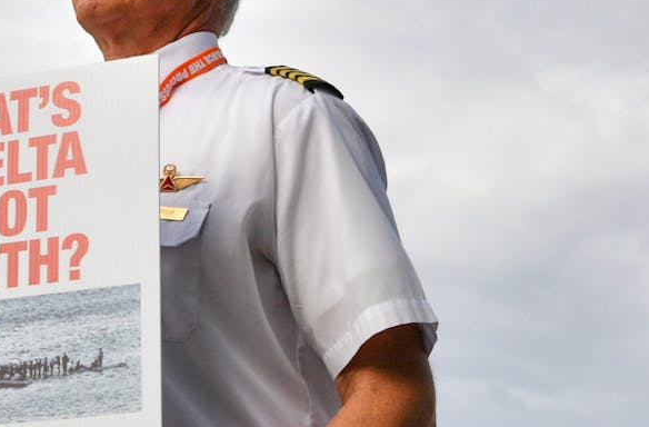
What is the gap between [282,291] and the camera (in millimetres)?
2460

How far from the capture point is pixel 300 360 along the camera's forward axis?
97.2 inches

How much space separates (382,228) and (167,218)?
0.31 meters

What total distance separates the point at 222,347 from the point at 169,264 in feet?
0.46

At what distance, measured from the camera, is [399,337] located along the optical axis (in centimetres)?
231

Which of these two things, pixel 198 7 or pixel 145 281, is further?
pixel 198 7

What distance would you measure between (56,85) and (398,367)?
1.99ft

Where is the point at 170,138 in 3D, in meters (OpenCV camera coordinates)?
(-0.23, -0.11, 2.56)

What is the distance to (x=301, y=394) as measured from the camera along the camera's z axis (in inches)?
96.8

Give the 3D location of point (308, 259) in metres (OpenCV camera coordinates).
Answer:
(-0.02, 0.06, 2.37)

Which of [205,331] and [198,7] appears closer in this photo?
[205,331]

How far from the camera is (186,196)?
245cm

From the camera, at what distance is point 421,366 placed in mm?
2352

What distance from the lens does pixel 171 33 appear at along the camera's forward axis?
2.78m

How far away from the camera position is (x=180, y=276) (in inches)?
93.4

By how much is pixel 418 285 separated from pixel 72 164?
501 mm

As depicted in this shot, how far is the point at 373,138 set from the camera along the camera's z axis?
8.70 ft

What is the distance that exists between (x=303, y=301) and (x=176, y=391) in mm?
217

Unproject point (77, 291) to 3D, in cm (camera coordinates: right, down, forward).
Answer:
(-32, 10, 216)

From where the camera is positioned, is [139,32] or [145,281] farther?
[139,32]

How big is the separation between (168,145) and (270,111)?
0.17 metres
